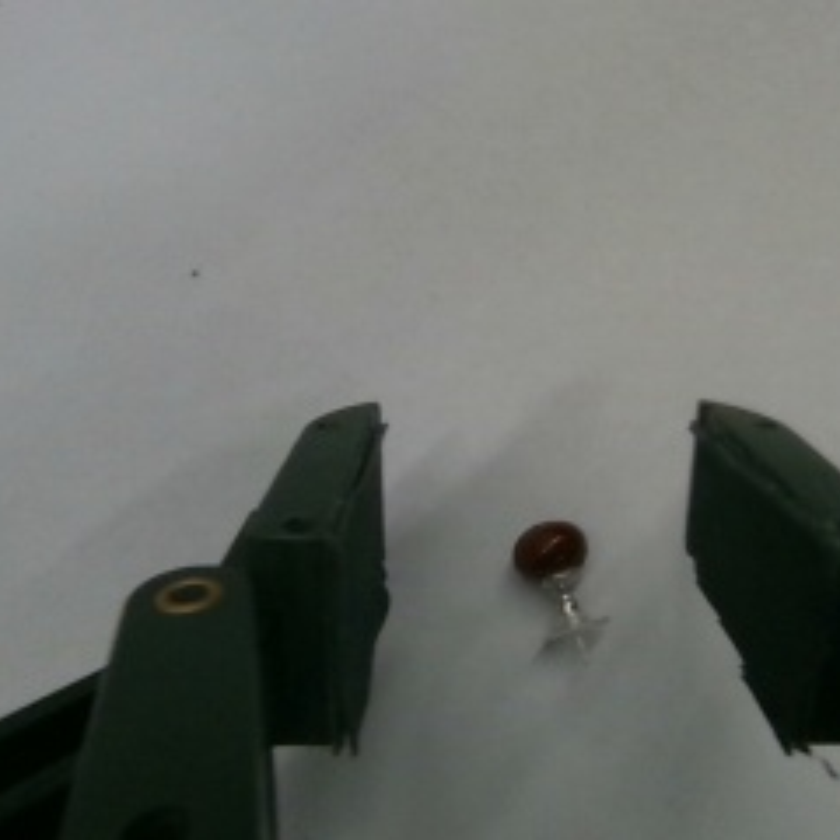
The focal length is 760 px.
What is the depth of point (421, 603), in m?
0.12
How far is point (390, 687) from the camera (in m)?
0.11
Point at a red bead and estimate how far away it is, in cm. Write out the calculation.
Location: (547, 554)
Edge pixels: (513, 559), (583, 538)
Apparent size = √((583 − 513)² + (559 − 538)²) = 73 px
True size ≈ 1.1 cm
Distance from the camera = focal length × true size ÷ apparent size = 760 × 1.1 ÷ 73 = 11.5 cm
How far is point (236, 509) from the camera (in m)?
0.12
